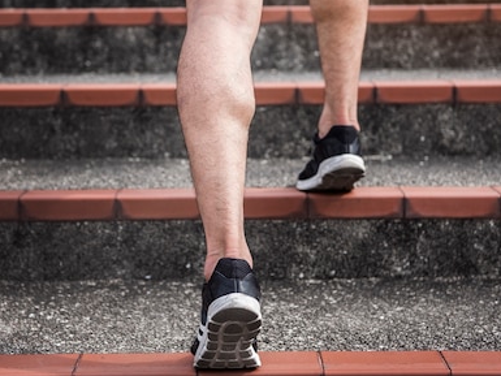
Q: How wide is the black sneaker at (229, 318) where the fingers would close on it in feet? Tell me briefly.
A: Around 0.3 ft across.
